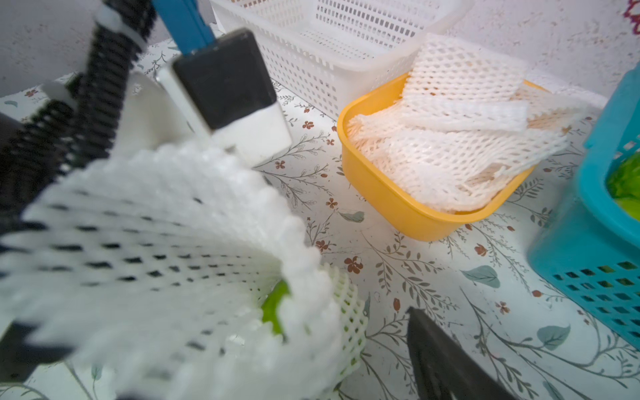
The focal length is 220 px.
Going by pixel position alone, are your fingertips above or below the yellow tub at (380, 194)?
below

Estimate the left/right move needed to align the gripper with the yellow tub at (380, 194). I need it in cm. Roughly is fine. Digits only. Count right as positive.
6

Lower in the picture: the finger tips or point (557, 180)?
the finger tips

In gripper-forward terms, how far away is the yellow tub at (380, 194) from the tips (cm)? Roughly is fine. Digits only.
13

